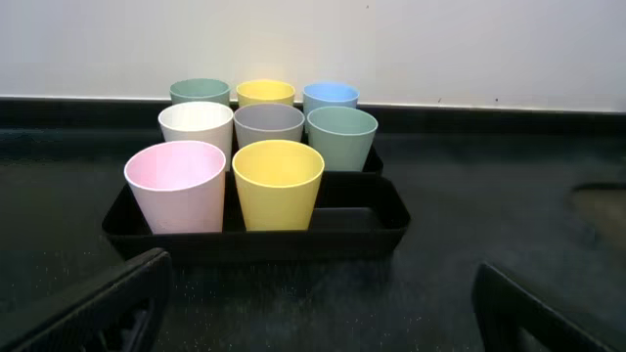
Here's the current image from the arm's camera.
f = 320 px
Of the point at (557, 266) and the point at (610, 174), the more distant from the viewpoint is the point at (610, 174).
The distance between the lens and the tray at (284, 245) is 268 millimetres.
The z-distance from the camera to the point at (280, 193) is 239 millimetres.
From the lens, the point at (221, 254) is about 267 millimetres away.
The estimated distance from the point at (17, 138) to the tray at (284, 245) is 442 millimetres.
